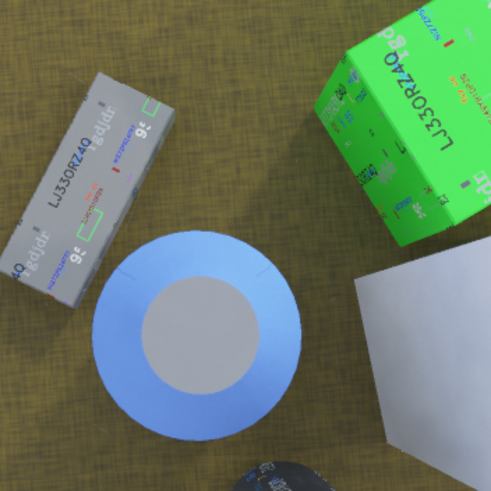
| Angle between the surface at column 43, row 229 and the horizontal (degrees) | 0 |
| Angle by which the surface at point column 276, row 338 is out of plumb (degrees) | 32 |
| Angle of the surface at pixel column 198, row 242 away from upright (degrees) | 32 |
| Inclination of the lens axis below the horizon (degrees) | 82 |
